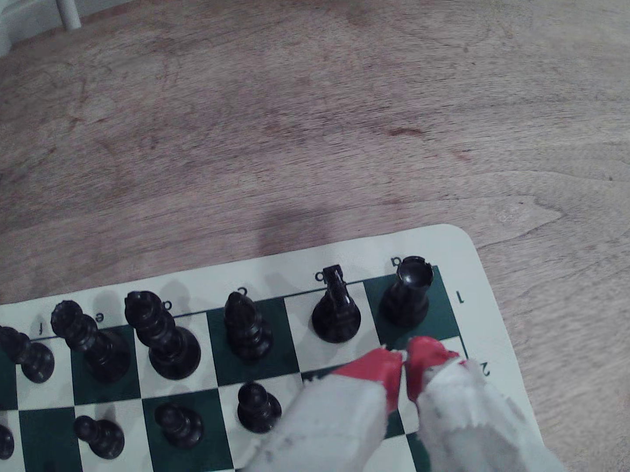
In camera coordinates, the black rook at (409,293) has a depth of 23cm.
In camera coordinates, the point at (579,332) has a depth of 24cm.
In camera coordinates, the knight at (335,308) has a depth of 23cm.
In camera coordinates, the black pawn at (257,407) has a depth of 20cm.
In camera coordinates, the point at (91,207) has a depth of 28cm.
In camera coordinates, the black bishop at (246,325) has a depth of 21cm.
